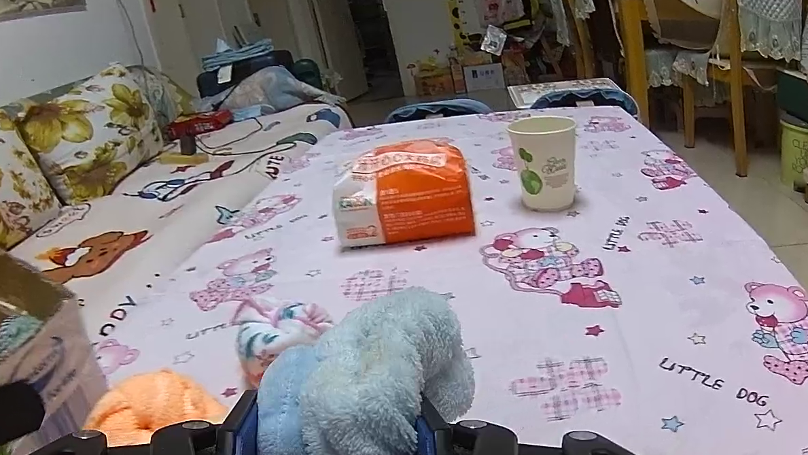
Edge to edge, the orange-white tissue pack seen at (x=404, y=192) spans 0.096 meters.
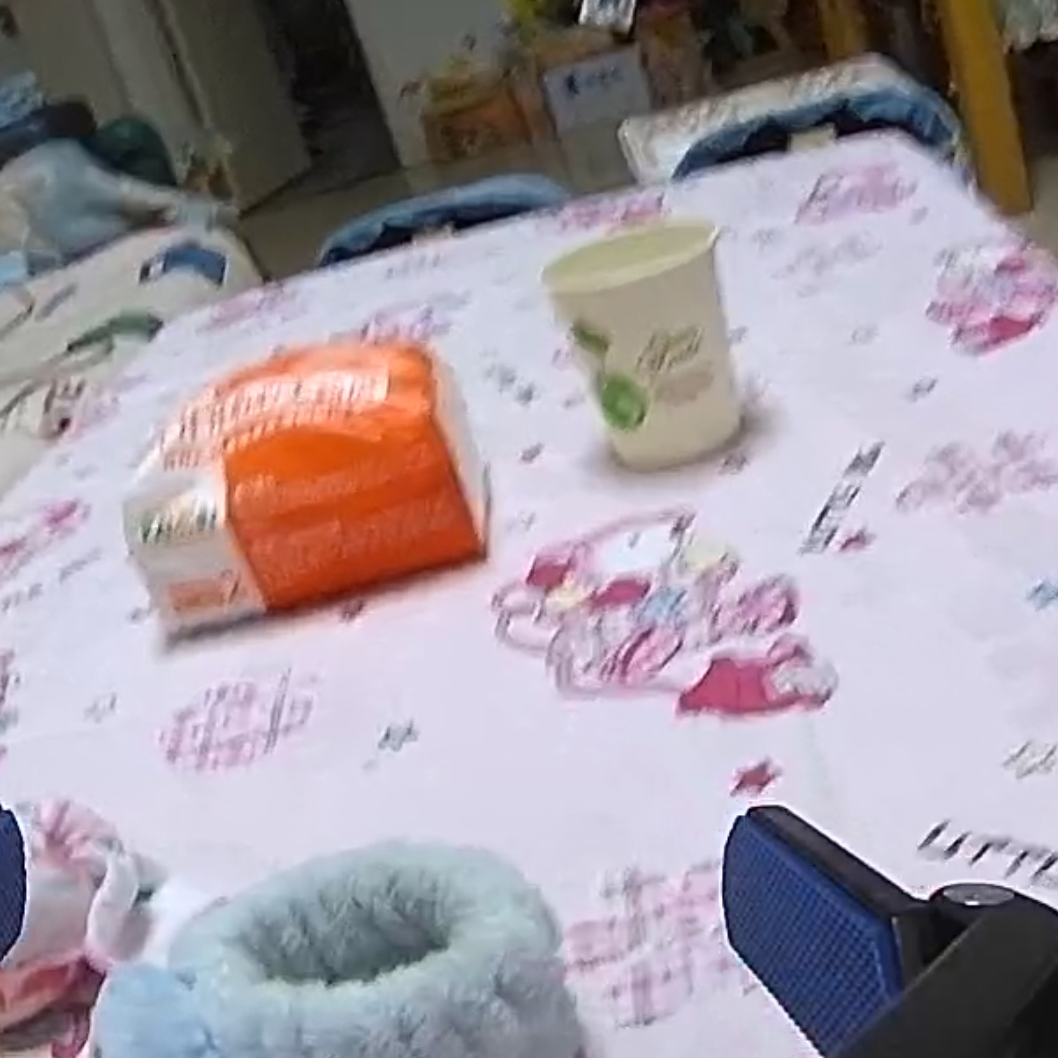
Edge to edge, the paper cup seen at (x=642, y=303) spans 0.046 meters.
